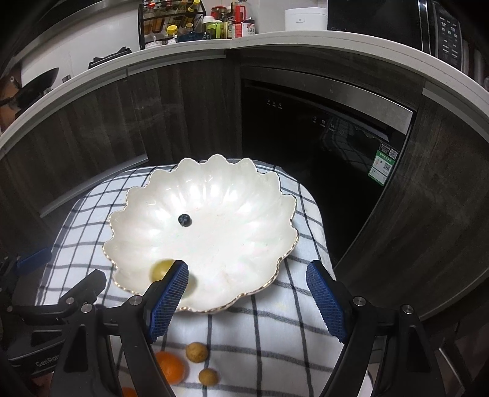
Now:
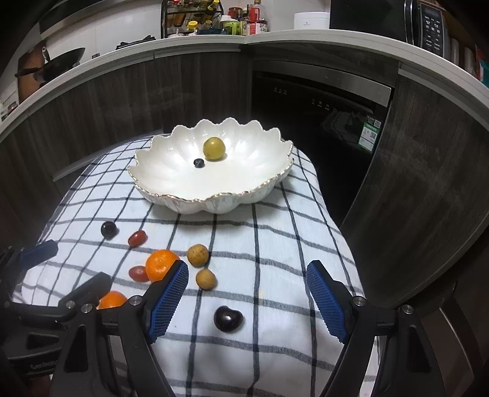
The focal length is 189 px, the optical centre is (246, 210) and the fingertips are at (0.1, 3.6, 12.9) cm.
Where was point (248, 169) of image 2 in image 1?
[241, 226]
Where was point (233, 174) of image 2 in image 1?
[225, 234]
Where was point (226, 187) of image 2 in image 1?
[219, 256]
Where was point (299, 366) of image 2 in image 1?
out of view
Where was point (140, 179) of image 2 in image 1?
[117, 255]
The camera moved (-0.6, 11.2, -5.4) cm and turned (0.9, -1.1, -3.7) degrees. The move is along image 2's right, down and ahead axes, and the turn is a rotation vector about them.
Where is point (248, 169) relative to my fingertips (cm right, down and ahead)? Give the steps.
Match in image 1: (241, 226)
Lens distortion: small
With the camera's turn undone = (241, 226) rotated by (-0.9, 1.1, 3.7) degrees = (244, 229)
Parallax in y = 229 - 169 = 60 px
Pixels from centre = 229 - 210 = 19 px
Depth = (focal length * move down - pixels from centre * move ahead) / parallax = (189 * 11.2 - 19 * (-5.4)) / 60 = (2116.8 - (-102.6)) / 60 = 2219.4 / 60 = 37.0 cm
Right of the camera: about 0.3 cm
Down from the camera: about -8.2 cm
Offset = (right, down, depth) - fingertips = (0.3, -8.2, 37.0) - (0.1, 3.6, 12.9) = (0.2, -11.8, 24.1) cm
Between the fingers? no
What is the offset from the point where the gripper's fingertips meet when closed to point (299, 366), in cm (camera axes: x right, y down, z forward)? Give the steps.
Match in image 1: out of view, so can't triangulate
Estimated depth: about 12.5 cm
Right of the camera: about 4.9 cm
Down from the camera: about 14.5 cm
Offset = (right, down, depth) - fingertips = (4.9, 14.5, 12.5) - (0.1, 3.6, 12.9) = (4.8, 10.9, -0.4) cm
Between the fingers? no
